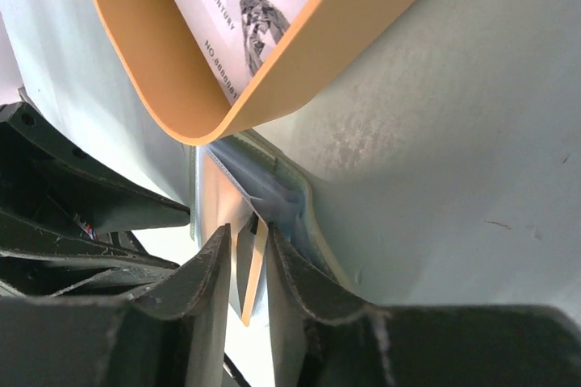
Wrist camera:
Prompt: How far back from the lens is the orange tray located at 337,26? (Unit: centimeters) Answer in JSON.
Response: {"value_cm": 7.0}

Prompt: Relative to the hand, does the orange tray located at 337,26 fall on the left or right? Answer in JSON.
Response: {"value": "right"}

